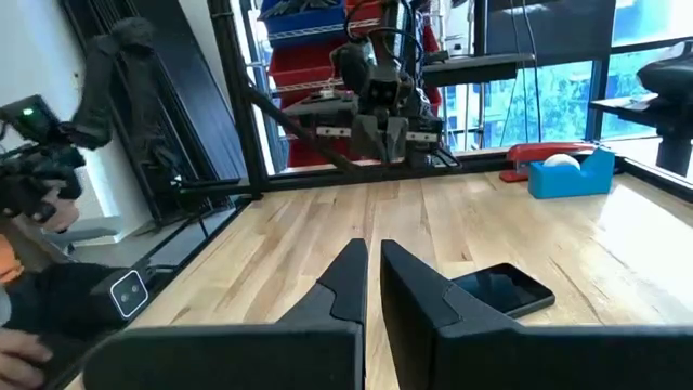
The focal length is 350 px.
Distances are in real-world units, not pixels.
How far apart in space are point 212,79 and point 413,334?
3503mm

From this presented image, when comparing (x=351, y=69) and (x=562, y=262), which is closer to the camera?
(x=562, y=262)

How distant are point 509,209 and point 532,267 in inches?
6.69

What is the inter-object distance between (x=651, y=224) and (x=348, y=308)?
0.57 m

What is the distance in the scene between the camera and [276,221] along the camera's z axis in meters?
0.64

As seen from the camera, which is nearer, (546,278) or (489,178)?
(546,278)

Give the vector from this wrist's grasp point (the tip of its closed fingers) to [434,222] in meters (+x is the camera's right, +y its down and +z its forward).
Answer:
(0.127, 0.023, 0.448)

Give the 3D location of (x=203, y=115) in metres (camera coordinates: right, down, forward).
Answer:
(-1.248, -0.699, 3.016)

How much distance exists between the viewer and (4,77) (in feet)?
6.24

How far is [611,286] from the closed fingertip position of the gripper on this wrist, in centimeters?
37.2

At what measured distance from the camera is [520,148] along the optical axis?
26.01 inches

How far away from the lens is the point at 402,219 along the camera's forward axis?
58.1cm

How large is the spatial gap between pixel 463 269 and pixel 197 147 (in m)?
2.95

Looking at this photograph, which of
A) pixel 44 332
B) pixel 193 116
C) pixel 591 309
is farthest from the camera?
pixel 193 116

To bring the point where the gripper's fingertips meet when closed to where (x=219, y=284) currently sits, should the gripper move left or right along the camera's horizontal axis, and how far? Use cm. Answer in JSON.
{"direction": "left", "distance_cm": 18.1}

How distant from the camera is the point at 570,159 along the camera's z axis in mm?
569

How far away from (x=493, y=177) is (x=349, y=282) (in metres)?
0.71

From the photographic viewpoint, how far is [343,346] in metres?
0.04

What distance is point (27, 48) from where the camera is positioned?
2016 mm

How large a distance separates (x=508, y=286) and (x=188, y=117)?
2987 mm

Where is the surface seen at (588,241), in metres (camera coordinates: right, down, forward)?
(0.310, 0.057, 0.448)

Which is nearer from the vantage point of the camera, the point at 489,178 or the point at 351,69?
the point at 351,69

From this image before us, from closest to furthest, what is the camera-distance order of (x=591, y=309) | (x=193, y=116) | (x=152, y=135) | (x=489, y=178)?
(x=591, y=309)
(x=489, y=178)
(x=152, y=135)
(x=193, y=116)

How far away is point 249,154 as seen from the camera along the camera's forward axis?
0.79 meters

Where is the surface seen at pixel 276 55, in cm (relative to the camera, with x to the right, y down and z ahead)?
(-67.1, -132.7, 330.3)

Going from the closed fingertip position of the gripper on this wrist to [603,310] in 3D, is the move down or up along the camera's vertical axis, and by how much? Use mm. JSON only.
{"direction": "down", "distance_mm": 90}

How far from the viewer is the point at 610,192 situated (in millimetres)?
575
